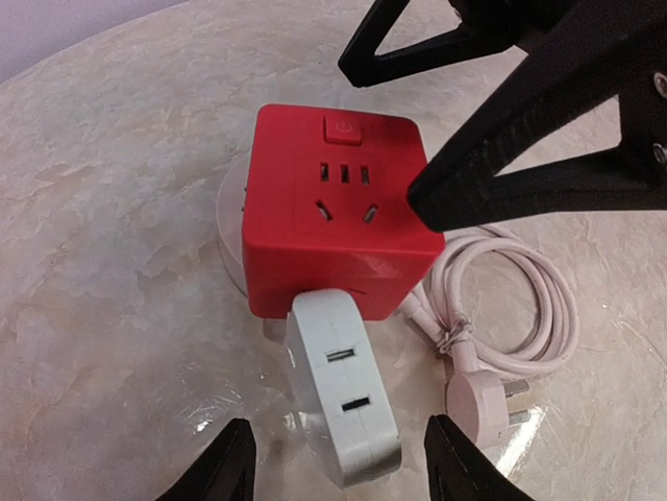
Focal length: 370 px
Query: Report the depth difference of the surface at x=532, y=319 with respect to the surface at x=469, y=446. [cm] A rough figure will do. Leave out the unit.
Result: 12
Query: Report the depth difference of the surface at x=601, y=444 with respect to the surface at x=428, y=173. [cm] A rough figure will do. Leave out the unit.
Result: 8
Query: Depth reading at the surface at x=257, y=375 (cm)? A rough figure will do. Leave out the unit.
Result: 16
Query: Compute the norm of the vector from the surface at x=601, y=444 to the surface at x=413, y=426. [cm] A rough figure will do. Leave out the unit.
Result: 13
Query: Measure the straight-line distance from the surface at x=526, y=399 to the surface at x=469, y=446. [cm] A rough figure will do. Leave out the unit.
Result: 13
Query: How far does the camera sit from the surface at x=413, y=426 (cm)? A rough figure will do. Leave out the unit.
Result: 16
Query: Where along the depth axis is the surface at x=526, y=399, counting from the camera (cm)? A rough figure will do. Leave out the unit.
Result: 17
